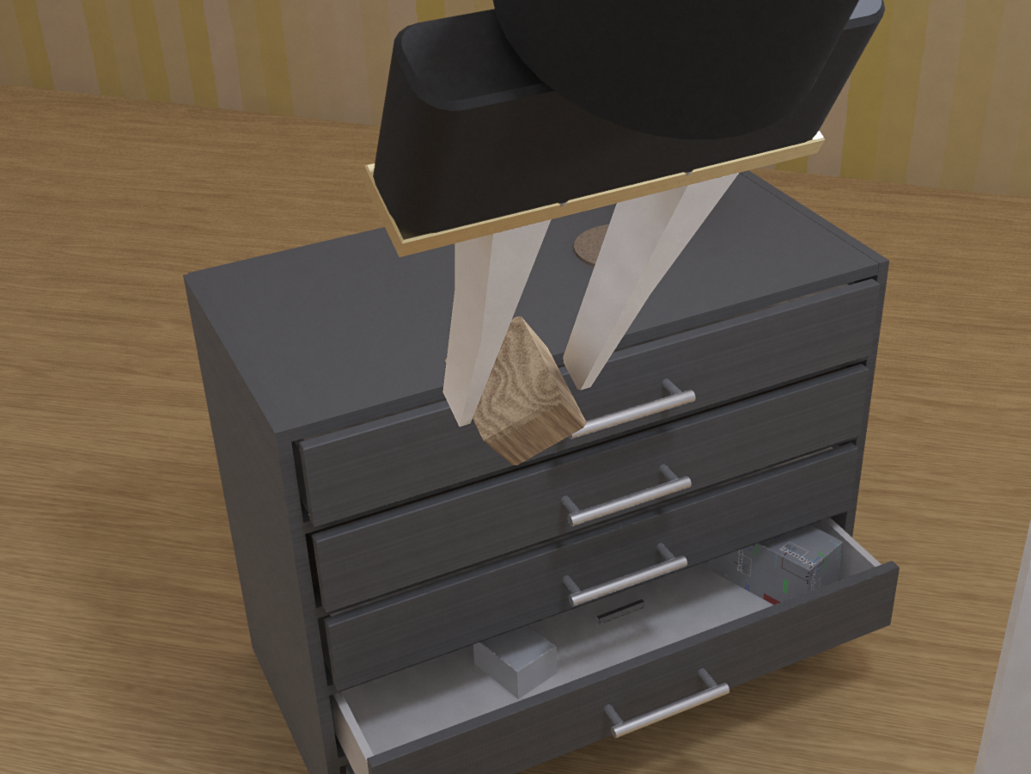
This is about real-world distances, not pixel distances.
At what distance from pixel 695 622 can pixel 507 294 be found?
116.2 cm

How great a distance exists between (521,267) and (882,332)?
1.91 metres

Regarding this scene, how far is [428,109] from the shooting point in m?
0.27

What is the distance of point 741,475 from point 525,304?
0.29 m

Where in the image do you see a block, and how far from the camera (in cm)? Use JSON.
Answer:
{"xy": [525, 398], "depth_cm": 39.8}

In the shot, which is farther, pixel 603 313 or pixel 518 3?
pixel 603 313

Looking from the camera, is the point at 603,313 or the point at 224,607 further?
the point at 224,607

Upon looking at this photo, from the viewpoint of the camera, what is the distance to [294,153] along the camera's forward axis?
2.82m

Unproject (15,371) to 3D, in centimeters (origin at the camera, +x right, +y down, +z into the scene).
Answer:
(-78.5, -2.5, 213.5)

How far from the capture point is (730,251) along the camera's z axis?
133.7 cm

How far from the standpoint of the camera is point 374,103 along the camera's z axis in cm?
290.6

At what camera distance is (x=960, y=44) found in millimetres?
2435

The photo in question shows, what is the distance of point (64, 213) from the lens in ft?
8.57

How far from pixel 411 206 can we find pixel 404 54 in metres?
0.04

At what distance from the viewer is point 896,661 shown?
5.081 ft

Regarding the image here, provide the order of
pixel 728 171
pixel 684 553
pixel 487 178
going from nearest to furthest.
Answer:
1. pixel 487 178
2. pixel 728 171
3. pixel 684 553

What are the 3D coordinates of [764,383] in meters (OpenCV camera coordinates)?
(0.238, -0.003, 1.301)

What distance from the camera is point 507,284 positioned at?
0.34 meters
